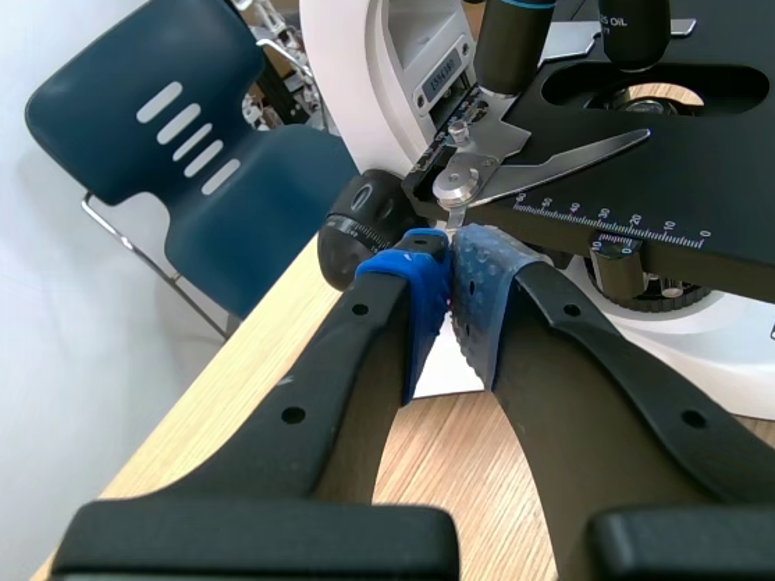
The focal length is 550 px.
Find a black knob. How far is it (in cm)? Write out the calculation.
Pixel: (615, 255)
Edge pixels: (594, 270), (640, 261)
Span in the image = sqrt((640 - 594)**2 + (270 - 261)**2) = 47 px
Actual span ~ 1.4 cm
Distance = focal length * actual span / span in the image = 550 * 1.4 / 47 = 16.4 cm
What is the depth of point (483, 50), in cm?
18.0
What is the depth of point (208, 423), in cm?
42.1
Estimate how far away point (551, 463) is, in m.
0.096
